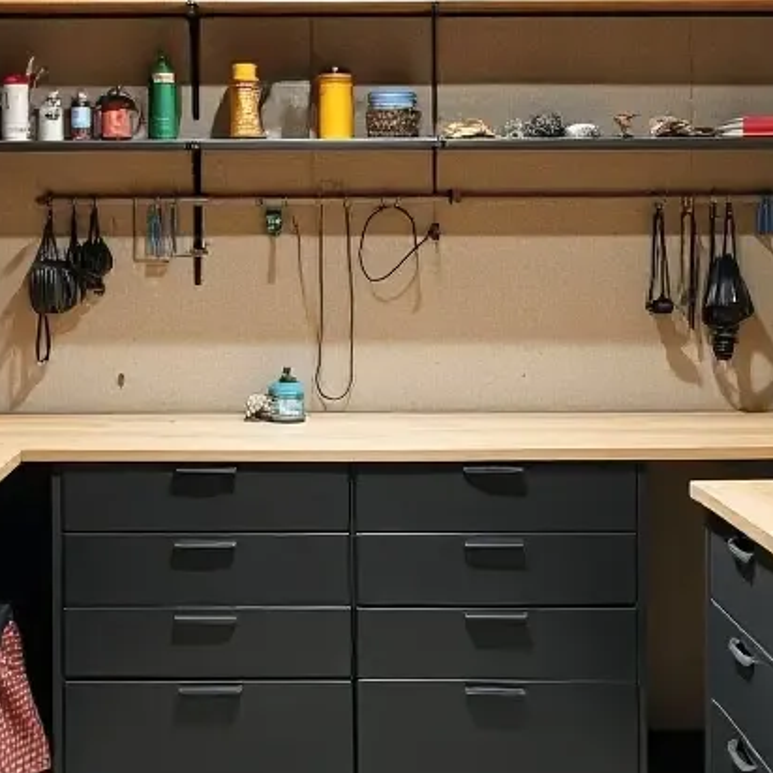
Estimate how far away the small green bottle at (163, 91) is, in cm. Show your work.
Opposite edges: (163, 53), (163, 141)
Actual size ≈ 22.6 cm
Size in the image = 141 - 53 = 88 px
Focal length ≈ 1610 px
Distance from the camera = focal length · actual size / size in the image = 1610 · 22.6 / 88 = 413.5 cm
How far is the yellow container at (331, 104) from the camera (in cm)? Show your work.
Opposite edges: (333, 68), (334, 139)
Actual size ≈ 18.2 cm
Size in the image = √((334 - 333)² + (139 - 68)²) = 71 px
Distance from the camera = focal length · actual size / size in the image = 1610 · 18.2 / 71 = 412.7 cm
